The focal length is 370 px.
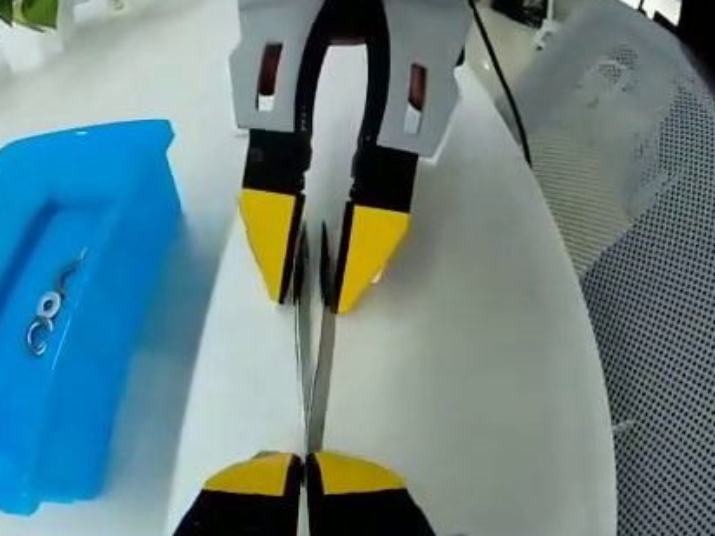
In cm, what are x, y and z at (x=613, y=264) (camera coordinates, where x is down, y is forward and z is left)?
(-0.5, 20.2, -17.2)

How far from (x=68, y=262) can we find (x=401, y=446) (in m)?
0.183

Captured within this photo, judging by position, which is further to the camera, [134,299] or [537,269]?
[537,269]

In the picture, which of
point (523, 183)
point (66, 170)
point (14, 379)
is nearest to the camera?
point (14, 379)

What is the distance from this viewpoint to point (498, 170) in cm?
23.4

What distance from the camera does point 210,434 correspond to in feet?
0.388

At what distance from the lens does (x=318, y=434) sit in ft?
0.410

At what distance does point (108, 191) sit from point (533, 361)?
235 mm

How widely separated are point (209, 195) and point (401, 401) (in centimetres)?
14.6

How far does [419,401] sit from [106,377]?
0.397 feet

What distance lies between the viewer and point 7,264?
0.137m

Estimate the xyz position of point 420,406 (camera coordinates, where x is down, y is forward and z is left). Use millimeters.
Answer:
(54, 136, -26)

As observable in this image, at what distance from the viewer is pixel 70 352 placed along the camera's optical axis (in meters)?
0.084

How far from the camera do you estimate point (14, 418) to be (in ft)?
0.320

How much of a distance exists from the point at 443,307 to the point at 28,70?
0.650 meters

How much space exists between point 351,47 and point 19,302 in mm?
368

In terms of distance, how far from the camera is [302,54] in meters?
0.113

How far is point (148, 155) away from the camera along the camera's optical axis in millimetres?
128

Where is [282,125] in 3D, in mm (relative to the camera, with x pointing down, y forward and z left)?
(-51, 121, 25)

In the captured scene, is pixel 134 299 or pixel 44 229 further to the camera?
pixel 44 229

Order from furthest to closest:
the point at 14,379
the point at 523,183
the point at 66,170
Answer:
1. the point at 523,183
2. the point at 66,170
3. the point at 14,379

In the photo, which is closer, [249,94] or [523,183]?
[249,94]

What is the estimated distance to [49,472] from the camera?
65mm
